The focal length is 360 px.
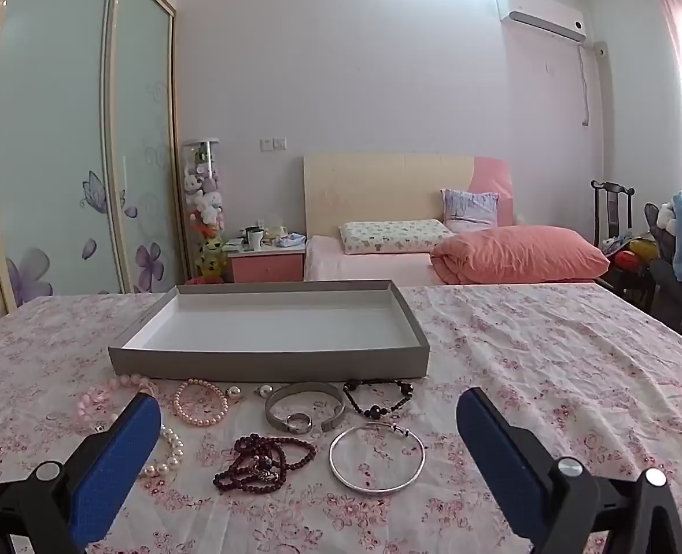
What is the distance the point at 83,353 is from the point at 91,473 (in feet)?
1.371

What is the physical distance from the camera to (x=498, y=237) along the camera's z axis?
4.486ft

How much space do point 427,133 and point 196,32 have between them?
5.992 ft

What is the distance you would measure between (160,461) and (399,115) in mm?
2492

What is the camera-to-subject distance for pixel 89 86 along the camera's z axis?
1.166m

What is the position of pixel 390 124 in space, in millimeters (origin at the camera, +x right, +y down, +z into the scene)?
(359, -1055, 2309)

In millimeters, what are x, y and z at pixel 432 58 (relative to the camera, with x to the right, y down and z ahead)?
(698, -1580, 2184)

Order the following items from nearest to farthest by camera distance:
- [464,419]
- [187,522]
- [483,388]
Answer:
[464,419] < [187,522] < [483,388]

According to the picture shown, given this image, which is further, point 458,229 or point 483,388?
point 458,229

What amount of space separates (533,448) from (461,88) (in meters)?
2.745

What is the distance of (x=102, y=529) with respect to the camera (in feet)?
0.171

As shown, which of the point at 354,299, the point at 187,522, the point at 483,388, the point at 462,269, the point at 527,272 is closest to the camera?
the point at 187,522

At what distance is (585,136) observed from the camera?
2398mm

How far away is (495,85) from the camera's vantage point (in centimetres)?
225.6

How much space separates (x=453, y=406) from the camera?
0.954ft

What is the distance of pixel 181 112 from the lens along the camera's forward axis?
2.157 m

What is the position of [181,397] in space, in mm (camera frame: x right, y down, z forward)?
(-149, 114, 301)

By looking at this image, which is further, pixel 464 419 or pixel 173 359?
pixel 173 359

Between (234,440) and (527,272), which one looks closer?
(234,440)

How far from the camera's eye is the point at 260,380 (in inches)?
12.84

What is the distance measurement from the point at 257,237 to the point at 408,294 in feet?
5.810

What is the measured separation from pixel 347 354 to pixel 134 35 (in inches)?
86.37

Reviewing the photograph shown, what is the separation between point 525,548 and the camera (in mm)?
144
